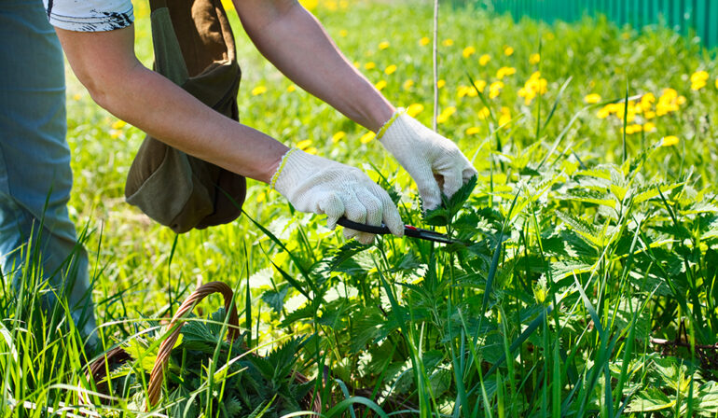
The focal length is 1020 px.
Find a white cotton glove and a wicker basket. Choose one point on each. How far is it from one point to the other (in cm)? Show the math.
White cotton glove: at (336, 193), depth ≈ 139.0 cm
Wicker basket: at (168, 345), depth ≈ 127.9 cm
Gap in the image plane ≈ 28.4 cm
Depth gap = 139.0 - 127.9 = 11.1 cm
Total distance = sqrt(gap in the image plane^2 + depth gap^2) = sqrt(28.4^2 + 11.1^2) = 30.5 cm
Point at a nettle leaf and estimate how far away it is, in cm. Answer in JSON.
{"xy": [450, 205], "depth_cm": 144.6}
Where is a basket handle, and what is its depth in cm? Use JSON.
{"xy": [175, 334], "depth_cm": 128.6}
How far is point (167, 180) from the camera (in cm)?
159.2
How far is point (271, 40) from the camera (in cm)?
168.1
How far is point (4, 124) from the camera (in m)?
1.77
